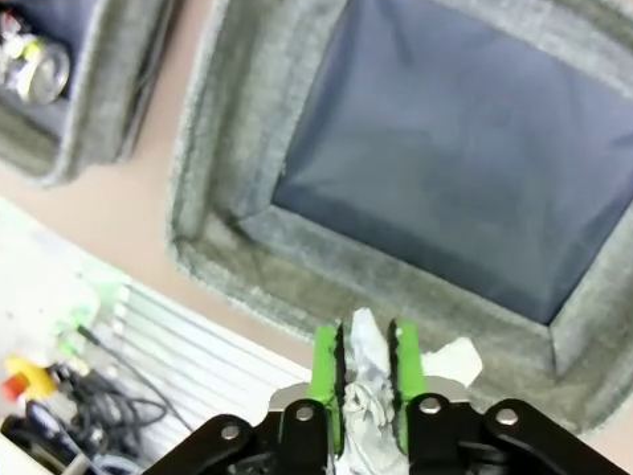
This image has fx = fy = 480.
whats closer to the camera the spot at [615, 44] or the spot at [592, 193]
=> the spot at [615, 44]
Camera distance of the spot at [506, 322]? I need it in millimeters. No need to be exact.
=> about 303 millimeters
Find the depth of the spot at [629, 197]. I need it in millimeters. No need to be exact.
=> about 250 millimeters
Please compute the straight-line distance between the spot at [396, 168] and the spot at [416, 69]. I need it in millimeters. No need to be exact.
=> about 61 millimeters
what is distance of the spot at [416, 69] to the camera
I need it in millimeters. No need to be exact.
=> about 261 millimeters
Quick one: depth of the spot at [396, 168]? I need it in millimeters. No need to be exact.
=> about 287 millimeters
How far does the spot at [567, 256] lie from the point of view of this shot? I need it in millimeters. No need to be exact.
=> about 275 millimeters
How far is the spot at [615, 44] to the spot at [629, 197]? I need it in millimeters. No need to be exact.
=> about 94 millimeters
